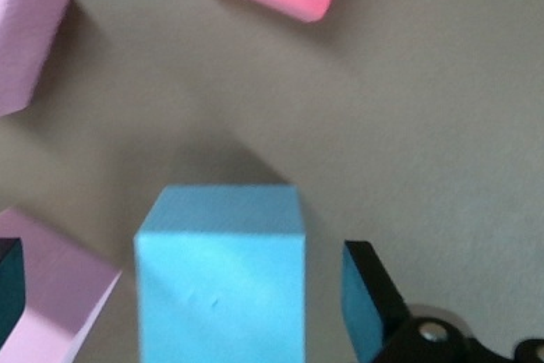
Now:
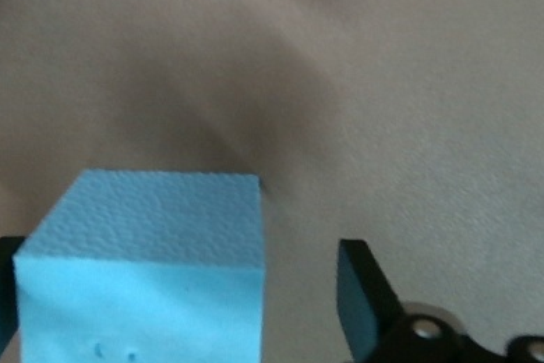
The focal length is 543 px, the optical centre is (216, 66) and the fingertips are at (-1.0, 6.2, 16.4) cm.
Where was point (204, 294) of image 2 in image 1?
[263, 257]
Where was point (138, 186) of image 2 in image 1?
[209, 193]
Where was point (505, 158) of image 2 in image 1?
[479, 167]
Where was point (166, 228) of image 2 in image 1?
[233, 217]
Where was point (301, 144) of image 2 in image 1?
[325, 162]
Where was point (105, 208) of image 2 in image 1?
[189, 206]
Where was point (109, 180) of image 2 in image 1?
[188, 190]
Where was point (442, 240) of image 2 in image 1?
[436, 232]
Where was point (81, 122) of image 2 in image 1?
[161, 152]
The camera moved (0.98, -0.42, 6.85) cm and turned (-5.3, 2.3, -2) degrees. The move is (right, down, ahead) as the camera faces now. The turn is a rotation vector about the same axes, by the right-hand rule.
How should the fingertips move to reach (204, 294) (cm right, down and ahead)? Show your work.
Same point in image 1: (263, 257)
Lens distortion: small
Without the rotation = (263, 257) rotated by (5.3, -2.3, 2) degrees = (234, 203)
Shift in y = 203 - 294 = -91 px
Pixels from centre = 203 - 66 = 137 px
Depth = (focal length × move down - pixels from centre × move ahead) / shift = (543 × (-0.42) - 137 × 6.85) / (-91) = (-228.06 - 938.45) / (-91) = -1166.51 / (-91) = 12.8 cm
Right of the camera = (x - centre x) × depth / focal length = (204 - 216) × 12.8 / 543 = -0.3 cm
Down from the camera = (y - centre y) × depth / focal length = (294 - 66) × 12.8 / 543 = 5.4 cm
Offset = (right, down, depth) - fingertips = (-0.3, 5.4, 12.8) - (-1.0, 6.2, 16.4) = (0.7, -0.8, -3.6) cm
Between the fingers? maybe
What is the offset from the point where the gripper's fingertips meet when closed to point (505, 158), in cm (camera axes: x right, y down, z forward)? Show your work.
Same point in image 1: (479, 167)
Lens distortion: small
Without the rotation = (479, 167) rotated by (5.3, -2.3, 2) degrees = (447, 123)
Shift in x = 447 - 505 = -58 px
Pixels from centre = 447 - 216 = 231 px
Depth = (focal length × move right - pixels from centre × move ahead) / shift = (543 × 0.98 - 231 × 6.85) / (-58) = (532.14 - 1582.35) / (-58) = -1050.21 / (-58) = 18.1 cm
Right of the camera = (x - centre x) × depth / focal length = (505 - 216) × 18.1 / 543 = 9.6 cm
Down from the camera = (y - centre y) × depth / focal length = (158 - 66) × 18.1 / 543 = 3.1 cm
Offset = (right, down, depth) - fingertips = (9.6, 3.1, 18.1) - (-1.0, 6.2, 16.4) = (10.6, -3.1, 1.7) cm
Between the fingers? no
